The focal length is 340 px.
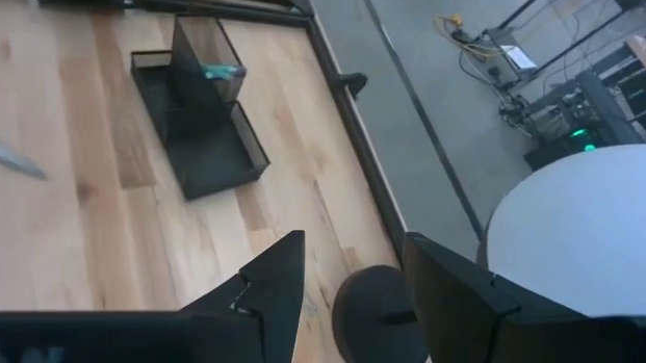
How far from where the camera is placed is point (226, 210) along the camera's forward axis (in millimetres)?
442

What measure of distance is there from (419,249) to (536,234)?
18.8cm

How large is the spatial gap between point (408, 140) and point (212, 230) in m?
1.768

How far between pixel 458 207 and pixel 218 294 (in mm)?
2096

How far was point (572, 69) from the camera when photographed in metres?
2.695

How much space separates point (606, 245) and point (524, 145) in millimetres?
2834

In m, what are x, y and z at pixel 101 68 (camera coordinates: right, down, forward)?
(-0.292, -0.149, 0.443)

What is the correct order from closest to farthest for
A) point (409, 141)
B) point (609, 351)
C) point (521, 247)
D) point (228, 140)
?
point (609, 351) < point (521, 247) < point (228, 140) < point (409, 141)

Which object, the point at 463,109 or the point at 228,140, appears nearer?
the point at 228,140

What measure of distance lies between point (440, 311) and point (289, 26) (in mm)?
659

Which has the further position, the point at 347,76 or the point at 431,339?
the point at 347,76

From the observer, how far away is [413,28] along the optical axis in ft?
8.529

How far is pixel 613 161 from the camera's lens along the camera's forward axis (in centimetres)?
23.7

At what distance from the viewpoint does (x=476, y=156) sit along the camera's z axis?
2.294 meters

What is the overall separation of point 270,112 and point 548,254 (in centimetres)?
42.6

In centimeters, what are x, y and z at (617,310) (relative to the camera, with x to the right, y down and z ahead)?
(17.1, 7.5, 19.3)

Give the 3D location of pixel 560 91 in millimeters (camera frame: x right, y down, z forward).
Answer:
(1886, -719, 2667)

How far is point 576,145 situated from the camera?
7.689 feet

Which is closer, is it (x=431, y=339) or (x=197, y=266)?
(x=431, y=339)

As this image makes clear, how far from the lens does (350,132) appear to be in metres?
0.598

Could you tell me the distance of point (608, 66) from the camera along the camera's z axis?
237.8cm

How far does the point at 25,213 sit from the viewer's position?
1.124ft

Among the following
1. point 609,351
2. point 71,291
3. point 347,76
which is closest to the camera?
point 609,351
